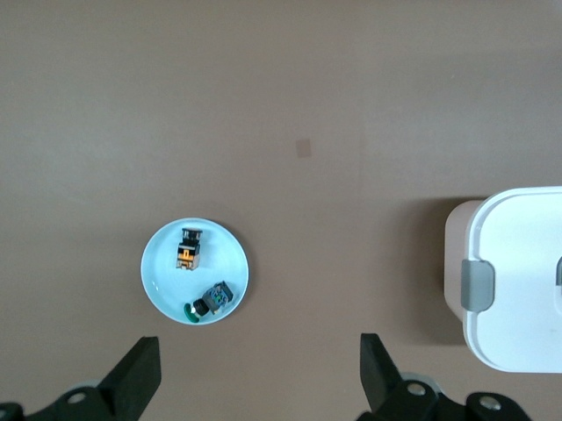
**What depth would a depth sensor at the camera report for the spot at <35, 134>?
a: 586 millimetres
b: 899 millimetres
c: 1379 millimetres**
a

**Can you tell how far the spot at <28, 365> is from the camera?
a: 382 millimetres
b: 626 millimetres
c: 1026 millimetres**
b

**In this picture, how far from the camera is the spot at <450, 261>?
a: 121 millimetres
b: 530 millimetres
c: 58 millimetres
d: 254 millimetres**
b

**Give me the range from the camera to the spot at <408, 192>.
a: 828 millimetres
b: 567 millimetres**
b

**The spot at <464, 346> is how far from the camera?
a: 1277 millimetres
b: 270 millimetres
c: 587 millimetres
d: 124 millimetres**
c

